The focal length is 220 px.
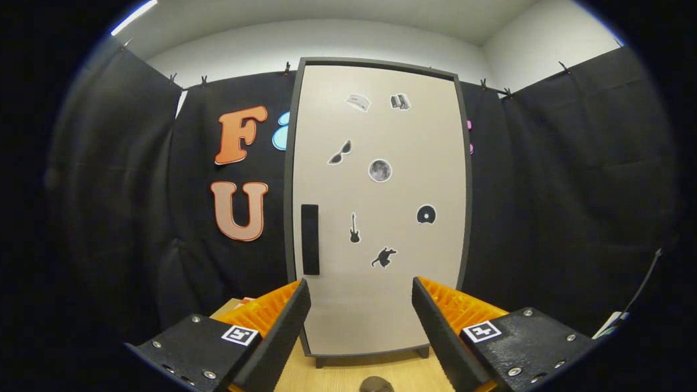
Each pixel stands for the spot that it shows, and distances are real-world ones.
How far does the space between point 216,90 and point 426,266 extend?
1.295 meters

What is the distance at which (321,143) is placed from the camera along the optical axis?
0.386m

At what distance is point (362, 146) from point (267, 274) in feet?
2.662

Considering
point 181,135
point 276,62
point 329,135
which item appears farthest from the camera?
point 276,62

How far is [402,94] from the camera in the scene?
15.66 inches

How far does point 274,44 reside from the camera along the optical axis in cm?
101.8

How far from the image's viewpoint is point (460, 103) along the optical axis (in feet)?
1.341

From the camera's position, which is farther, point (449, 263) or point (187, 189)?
point (187, 189)

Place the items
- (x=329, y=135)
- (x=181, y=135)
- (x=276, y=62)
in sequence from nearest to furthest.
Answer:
(x=329, y=135) < (x=181, y=135) < (x=276, y=62)

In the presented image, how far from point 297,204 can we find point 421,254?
261 millimetres

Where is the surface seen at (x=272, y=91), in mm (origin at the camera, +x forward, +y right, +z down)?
(897, -374, -576)

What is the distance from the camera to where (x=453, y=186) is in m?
0.402

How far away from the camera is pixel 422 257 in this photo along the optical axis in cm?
39.6

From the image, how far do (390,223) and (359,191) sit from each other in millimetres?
88

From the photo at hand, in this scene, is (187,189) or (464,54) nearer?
(187,189)

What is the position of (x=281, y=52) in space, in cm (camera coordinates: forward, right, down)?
(102.1, -43.2, -101.0)

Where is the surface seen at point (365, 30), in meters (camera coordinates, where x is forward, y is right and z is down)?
(1.111, 0.098, -1.345)

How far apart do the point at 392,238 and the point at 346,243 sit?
0.281 feet

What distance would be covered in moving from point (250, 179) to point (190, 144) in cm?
43.4

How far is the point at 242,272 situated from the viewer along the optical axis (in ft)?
2.886

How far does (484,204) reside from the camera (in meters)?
0.957

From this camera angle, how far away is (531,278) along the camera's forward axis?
776 mm

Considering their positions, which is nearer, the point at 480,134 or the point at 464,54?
the point at 480,134
